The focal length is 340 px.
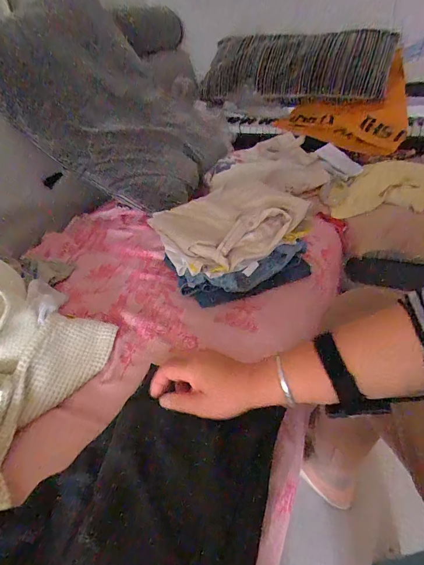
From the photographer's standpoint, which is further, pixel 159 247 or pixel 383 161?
pixel 383 161

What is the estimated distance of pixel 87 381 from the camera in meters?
0.527

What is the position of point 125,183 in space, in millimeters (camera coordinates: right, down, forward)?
(-219, -250, 868)

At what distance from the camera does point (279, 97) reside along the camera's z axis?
119.0 cm

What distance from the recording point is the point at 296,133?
1.081 meters

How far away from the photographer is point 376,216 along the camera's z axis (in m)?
0.872

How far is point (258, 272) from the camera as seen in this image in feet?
2.088

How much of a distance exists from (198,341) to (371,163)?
0.775m

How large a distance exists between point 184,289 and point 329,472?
465 mm

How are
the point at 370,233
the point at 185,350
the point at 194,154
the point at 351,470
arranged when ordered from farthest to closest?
the point at 194,154
the point at 370,233
the point at 351,470
the point at 185,350

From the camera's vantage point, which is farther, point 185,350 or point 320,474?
point 320,474

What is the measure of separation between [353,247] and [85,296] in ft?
2.194

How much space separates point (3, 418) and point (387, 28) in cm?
158.3

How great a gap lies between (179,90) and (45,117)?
473 mm

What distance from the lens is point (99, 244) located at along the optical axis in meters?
0.838

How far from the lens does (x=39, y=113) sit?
2.582ft

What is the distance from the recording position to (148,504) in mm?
381

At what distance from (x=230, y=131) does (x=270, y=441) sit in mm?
987

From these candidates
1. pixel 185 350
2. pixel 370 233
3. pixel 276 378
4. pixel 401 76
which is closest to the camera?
pixel 276 378

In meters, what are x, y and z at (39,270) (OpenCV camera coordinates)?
(-0.342, -0.024, 0.677)

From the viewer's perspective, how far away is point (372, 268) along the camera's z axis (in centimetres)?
92.9

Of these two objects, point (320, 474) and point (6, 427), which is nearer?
point (6, 427)

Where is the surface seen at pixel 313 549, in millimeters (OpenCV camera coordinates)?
(184, 485, 621)
